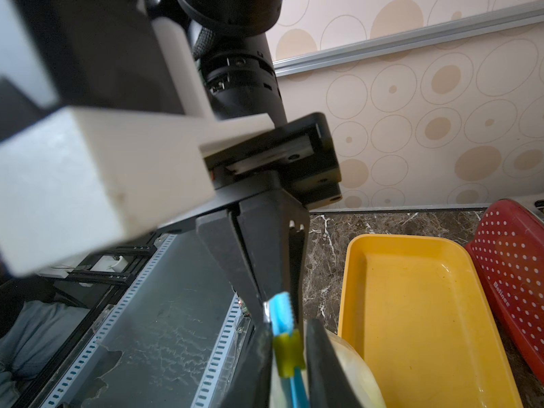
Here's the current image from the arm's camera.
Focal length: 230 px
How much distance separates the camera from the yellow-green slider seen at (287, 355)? approx. 8.8 cm
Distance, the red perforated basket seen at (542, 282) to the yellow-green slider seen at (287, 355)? approx. 45.5 cm
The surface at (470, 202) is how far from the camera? approx. 65.8 cm
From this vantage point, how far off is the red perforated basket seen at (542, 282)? approx. 30.8 cm
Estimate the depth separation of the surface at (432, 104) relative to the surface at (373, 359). approx. 10.6 cm
